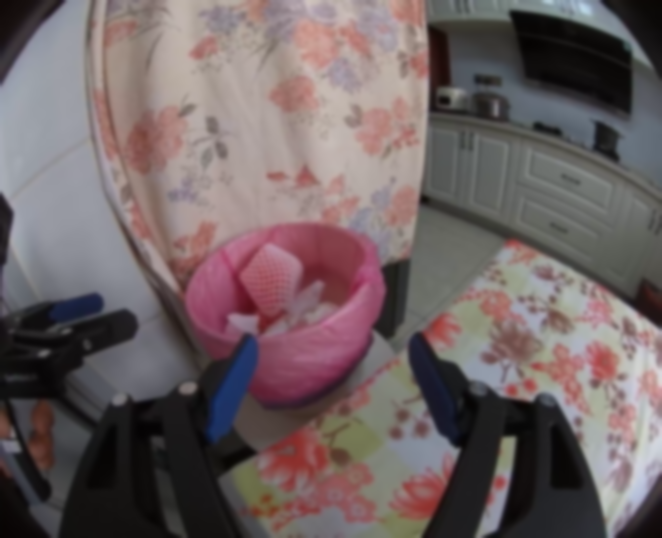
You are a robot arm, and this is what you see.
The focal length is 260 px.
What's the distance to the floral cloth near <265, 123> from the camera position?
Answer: 35.4cm
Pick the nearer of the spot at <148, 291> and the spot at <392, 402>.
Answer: the spot at <392, 402>
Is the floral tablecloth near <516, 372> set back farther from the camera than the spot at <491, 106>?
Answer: no
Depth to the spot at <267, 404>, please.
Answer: 26.6cm
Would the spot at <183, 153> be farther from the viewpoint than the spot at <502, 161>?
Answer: no
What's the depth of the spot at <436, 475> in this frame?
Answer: 16.0cm
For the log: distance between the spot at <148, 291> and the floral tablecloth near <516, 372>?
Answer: 52.3cm
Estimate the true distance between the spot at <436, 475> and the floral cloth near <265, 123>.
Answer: 50.8cm
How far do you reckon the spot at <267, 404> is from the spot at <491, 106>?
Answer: 193.9cm
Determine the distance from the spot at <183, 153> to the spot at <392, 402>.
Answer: 40.5cm
